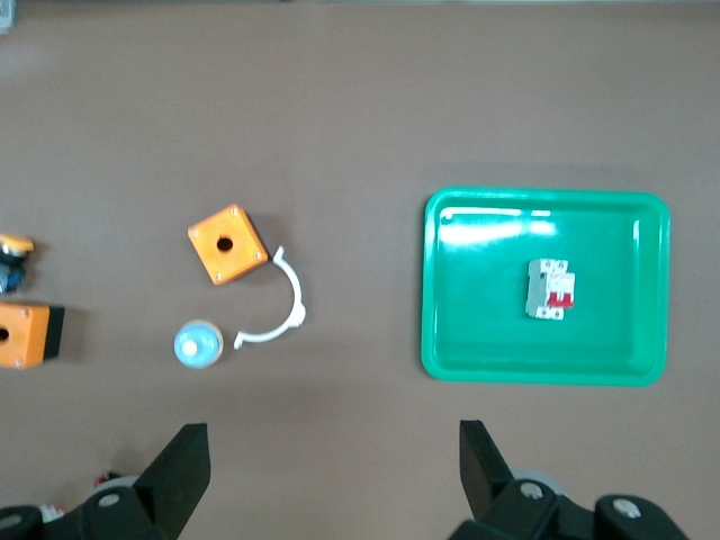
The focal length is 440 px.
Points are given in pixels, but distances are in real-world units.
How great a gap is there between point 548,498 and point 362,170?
0.55 meters

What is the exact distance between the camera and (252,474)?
62.0 centimetres

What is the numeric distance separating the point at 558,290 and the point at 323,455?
1.286ft

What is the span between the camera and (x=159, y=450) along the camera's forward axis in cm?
62.1

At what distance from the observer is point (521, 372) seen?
1.935ft

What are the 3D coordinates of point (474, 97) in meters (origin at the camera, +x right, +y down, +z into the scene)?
(0.159, -0.248, 0.616)

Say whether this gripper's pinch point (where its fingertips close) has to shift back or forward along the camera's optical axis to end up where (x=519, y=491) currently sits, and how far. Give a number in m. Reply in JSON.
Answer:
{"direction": "back", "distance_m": 0.059}

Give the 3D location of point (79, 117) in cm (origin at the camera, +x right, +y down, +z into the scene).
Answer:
(-40.9, -22.3, 62.2)

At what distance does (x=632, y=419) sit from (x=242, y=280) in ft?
1.93

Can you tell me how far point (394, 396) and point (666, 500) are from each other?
1.356 ft

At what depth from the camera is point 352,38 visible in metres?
0.62

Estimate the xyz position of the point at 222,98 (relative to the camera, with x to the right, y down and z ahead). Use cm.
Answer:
(-20.1, -24.8, 62.0)

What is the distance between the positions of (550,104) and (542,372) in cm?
37.8

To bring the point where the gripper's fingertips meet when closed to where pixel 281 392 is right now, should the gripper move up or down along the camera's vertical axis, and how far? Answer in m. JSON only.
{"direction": "down", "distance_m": 0.111}

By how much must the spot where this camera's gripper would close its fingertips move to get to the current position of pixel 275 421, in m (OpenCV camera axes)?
(-0.114, 0.154, 0.455)

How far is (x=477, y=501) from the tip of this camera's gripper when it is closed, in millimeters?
58

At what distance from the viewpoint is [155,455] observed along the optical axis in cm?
62.1

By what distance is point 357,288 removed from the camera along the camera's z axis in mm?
618

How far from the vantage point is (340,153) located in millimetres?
618

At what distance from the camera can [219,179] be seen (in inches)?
24.41

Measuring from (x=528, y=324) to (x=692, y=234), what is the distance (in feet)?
0.87

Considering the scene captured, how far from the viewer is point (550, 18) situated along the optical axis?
0.61 m
